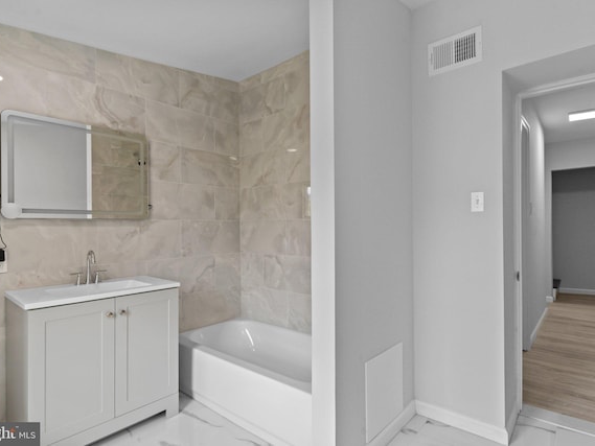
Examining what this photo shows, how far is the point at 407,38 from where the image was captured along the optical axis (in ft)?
7.53

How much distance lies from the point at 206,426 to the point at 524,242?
9.51 ft

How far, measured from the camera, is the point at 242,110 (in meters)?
3.45

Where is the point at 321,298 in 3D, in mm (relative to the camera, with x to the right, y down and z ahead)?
(115, 360, 1746)

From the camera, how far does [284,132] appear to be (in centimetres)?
306

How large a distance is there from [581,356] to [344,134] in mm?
3193

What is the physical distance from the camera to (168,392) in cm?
238

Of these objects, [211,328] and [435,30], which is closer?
[435,30]

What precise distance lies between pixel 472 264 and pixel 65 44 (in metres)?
2.94

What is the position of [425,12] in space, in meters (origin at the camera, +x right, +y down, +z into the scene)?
(0.80, -1.32, 2.27)

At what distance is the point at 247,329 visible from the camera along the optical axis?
329cm

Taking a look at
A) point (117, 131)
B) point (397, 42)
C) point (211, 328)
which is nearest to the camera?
point (397, 42)

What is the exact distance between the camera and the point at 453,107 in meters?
2.16

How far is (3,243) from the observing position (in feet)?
7.29

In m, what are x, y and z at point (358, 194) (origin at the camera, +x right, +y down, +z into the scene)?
(0.31, -0.14, 1.85)

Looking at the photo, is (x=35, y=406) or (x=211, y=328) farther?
(x=211, y=328)

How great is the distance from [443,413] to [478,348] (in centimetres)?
47

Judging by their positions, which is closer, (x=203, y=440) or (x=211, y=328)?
(x=203, y=440)

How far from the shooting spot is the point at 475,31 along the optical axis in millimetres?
2063

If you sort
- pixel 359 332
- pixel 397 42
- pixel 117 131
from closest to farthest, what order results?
1. pixel 359 332
2. pixel 397 42
3. pixel 117 131

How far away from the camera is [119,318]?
7.06 ft

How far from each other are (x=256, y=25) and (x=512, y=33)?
5.00 feet

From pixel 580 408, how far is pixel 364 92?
7.90 feet
